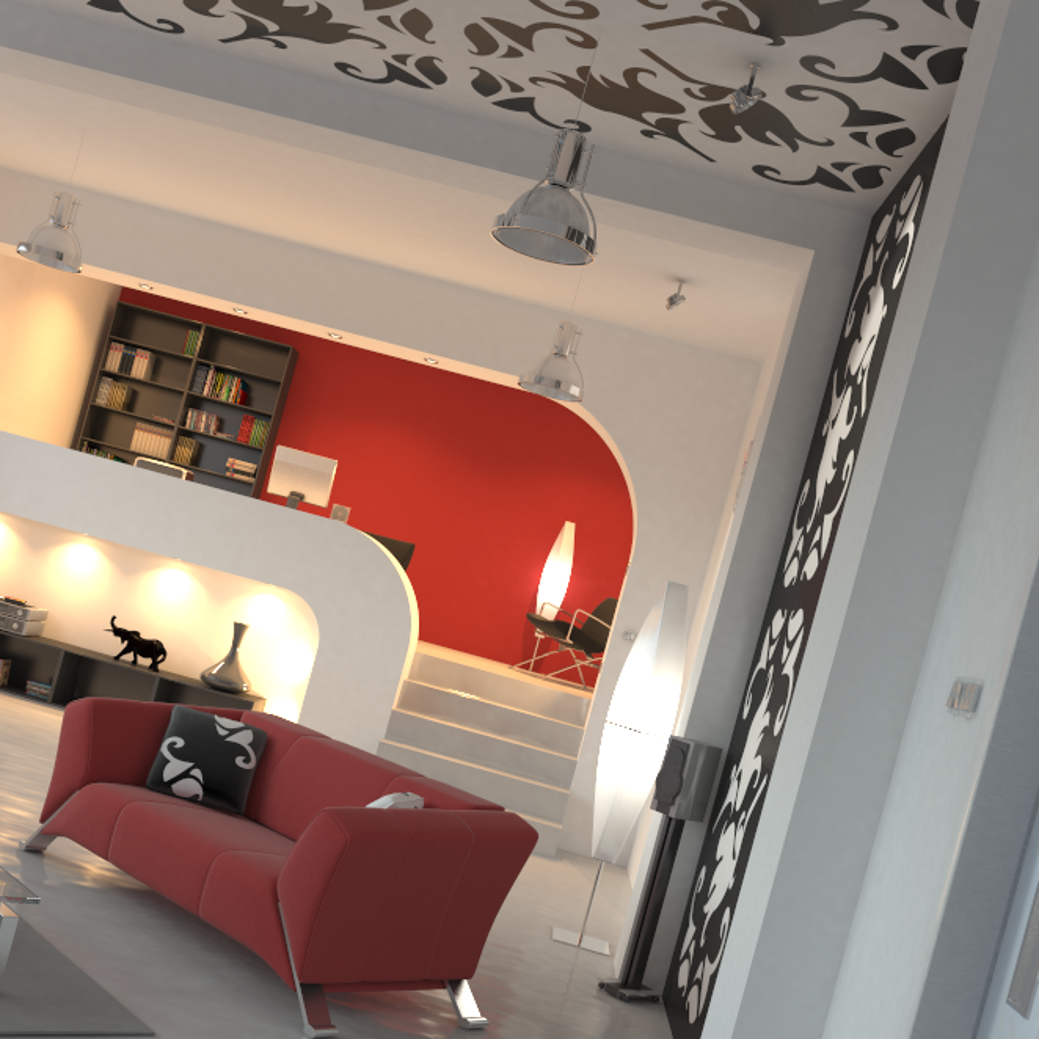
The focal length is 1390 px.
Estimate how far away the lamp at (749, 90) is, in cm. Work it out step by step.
Edges: (757, 67), (732, 107)
Physical size: about 16.4 cm
Size in the image = sqrt((757 - 732)^2 + (107 - 67)^2) = 47 px
Distance from the camera = focal length * physical size / size in the image = 1390 * 16.4 / 47 = 485.0 cm
